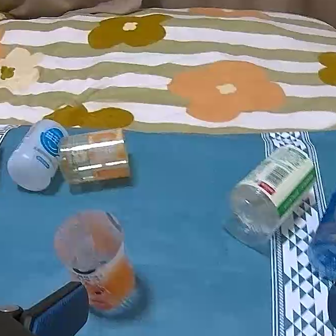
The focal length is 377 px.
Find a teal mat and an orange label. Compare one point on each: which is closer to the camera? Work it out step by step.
Teal mat: pixel (190, 290), depth ≈ 34.7 cm
Orange label: pixel (95, 160), depth ≈ 40.2 cm
Compare the depths: 34.7 < 40.2
Closer to the camera: teal mat
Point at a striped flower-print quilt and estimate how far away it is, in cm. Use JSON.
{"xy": [150, 59], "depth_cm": 98.1}
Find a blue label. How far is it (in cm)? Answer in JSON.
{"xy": [51, 140], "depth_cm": 41.4}
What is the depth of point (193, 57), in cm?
98.8
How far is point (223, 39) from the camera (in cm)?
105.6
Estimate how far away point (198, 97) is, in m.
0.872
